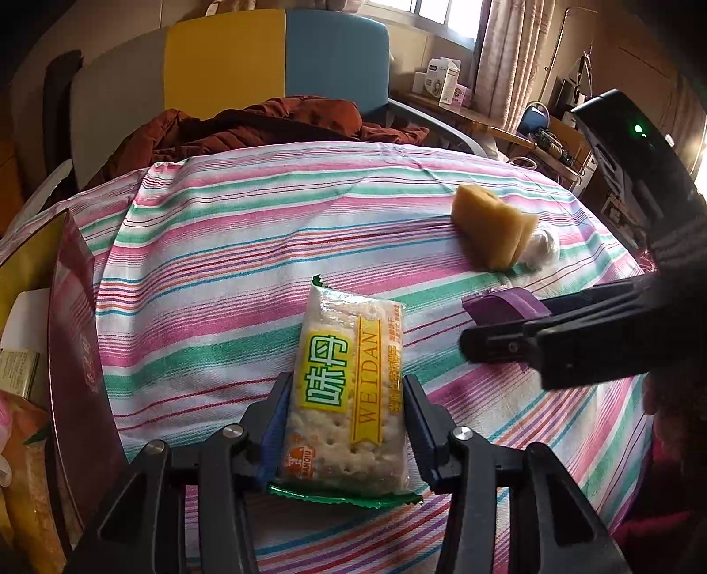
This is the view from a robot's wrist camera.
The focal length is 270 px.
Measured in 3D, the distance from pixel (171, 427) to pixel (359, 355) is 9.5cm.
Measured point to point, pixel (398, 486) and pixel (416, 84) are 149.3cm apart.
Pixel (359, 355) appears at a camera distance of 11.5cm.
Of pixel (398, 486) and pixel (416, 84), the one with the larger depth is pixel (416, 84).
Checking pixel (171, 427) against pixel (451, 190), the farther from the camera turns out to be pixel (451, 190).
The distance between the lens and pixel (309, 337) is 11.6cm.
